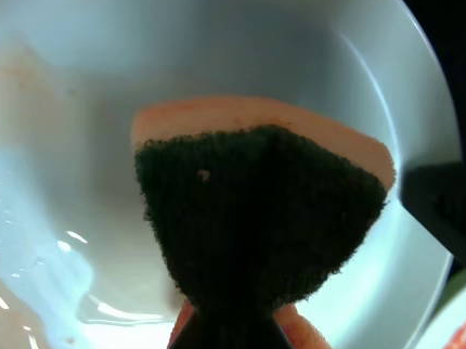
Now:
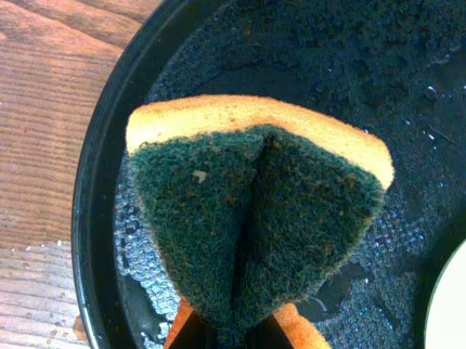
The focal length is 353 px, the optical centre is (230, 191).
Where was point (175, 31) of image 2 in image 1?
out of view
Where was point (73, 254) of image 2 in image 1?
out of view
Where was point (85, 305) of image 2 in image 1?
out of view
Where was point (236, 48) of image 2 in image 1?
out of view
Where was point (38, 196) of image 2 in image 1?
out of view
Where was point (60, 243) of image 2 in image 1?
out of view
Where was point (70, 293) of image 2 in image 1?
out of view
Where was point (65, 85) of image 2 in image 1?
out of view
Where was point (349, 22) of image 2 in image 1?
out of view
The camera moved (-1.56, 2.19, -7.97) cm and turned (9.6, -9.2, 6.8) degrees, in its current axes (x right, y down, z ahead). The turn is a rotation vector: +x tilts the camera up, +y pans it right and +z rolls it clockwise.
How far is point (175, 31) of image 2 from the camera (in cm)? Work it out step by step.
Match in image 1: out of view, so can't triangulate
Estimated depth ≈ 18.7 cm
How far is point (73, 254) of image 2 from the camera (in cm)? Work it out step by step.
Match in image 1: out of view, so can't triangulate
Estimated depth ≈ 17.9 cm
